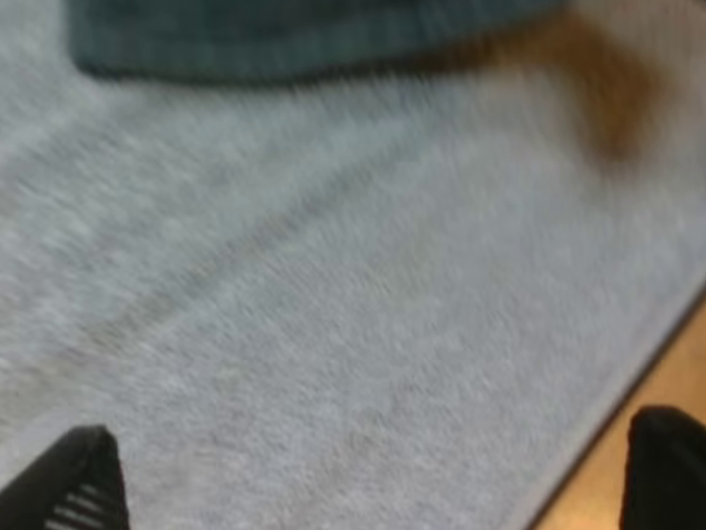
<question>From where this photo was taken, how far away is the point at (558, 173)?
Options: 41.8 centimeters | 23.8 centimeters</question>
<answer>41.8 centimeters</answer>
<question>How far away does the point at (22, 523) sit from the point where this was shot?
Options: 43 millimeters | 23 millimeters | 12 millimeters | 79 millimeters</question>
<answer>79 millimeters</answer>
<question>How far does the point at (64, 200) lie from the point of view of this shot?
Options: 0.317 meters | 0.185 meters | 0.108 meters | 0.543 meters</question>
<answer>0.317 meters</answer>
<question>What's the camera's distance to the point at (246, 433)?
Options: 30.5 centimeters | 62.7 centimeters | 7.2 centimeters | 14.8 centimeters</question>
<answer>30.5 centimeters</answer>
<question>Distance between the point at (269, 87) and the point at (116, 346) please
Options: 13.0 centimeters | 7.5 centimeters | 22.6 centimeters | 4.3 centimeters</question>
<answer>13.0 centimeters</answer>
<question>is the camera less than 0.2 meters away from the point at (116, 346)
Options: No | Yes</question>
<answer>No</answer>
